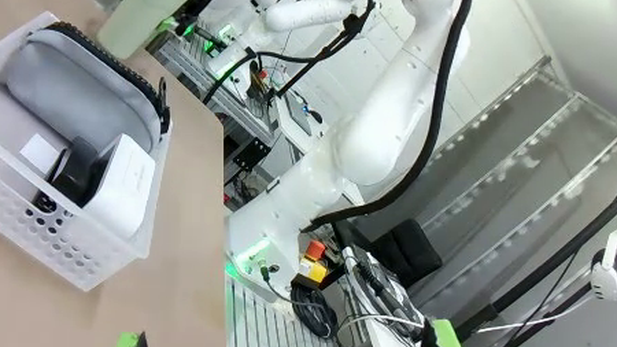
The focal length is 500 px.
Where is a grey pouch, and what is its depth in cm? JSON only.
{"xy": [63, 78], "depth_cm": 52.4}
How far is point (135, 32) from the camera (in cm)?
83.7
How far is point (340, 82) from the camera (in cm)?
349.1
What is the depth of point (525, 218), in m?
3.520
